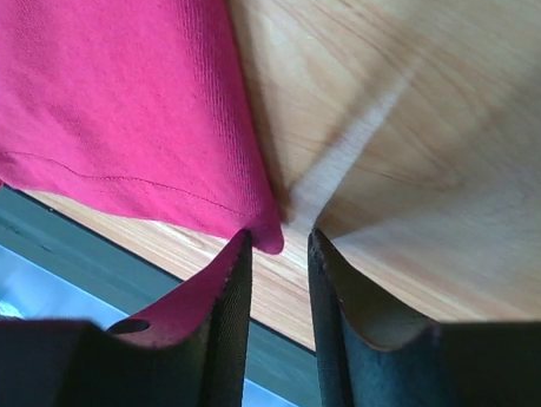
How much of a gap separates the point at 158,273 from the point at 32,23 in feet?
0.52

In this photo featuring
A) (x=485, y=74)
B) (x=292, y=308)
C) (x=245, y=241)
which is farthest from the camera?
(x=292, y=308)

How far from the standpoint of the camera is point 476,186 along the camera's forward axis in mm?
101

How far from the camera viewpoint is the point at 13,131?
6.31 inches

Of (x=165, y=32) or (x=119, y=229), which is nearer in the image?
(x=165, y=32)

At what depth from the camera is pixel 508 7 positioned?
67 millimetres

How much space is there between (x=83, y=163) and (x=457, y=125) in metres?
0.12

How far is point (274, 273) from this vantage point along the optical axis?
18.7cm

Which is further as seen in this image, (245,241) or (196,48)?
(245,241)

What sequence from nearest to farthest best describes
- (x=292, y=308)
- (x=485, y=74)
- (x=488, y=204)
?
(x=485, y=74)
(x=488, y=204)
(x=292, y=308)

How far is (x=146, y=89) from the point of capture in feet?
0.38

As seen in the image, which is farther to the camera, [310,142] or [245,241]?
[245,241]

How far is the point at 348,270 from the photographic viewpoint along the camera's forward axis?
0.11 m

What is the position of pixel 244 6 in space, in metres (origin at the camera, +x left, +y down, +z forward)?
(0.005, -0.039, 0.088)

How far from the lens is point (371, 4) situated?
7.6 cm

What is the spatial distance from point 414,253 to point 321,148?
0.04m

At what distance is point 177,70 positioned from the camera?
10.2cm

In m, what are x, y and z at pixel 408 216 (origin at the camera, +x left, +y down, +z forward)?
(-0.036, 0.003, 0.120)

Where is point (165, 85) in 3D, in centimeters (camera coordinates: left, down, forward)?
(2.5, -2.8, 10.9)

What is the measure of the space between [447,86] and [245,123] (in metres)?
0.05

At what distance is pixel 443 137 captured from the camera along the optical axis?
9.3 centimetres

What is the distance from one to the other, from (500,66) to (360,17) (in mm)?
26

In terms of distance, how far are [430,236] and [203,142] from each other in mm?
66
